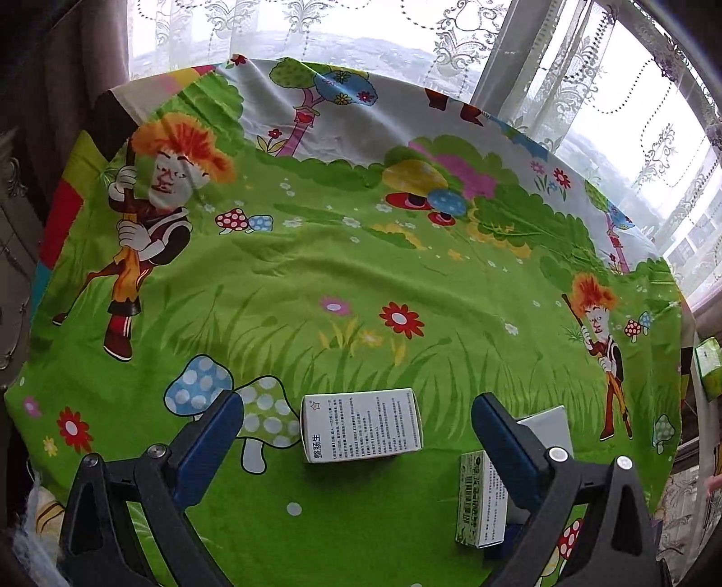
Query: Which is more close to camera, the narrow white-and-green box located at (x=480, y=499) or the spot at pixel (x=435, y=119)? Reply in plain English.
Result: For the narrow white-and-green box located at (x=480, y=499) versus the spot at pixel (x=435, y=119), closer to the camera is the narrow white-and-green box located at (x=480, y=499).
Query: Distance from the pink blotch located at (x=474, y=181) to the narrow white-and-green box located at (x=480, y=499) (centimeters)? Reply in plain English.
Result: Between the narrow white-and-green box located at (x=480, y=499) and the pink blotch located at (x=474, y=181), the distance is 39.1 centimeters.
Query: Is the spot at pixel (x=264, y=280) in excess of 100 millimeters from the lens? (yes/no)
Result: yes
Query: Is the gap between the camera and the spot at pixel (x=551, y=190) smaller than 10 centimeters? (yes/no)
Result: no
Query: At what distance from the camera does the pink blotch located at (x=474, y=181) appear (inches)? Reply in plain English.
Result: The range from the camera to the pink blotch located at (x=474, y=181) is 13.8 inches.
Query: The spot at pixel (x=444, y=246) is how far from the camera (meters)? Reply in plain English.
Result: In this image, the depth of the spot at pixel (x=444, y=246) is roughly 0.312 meters.
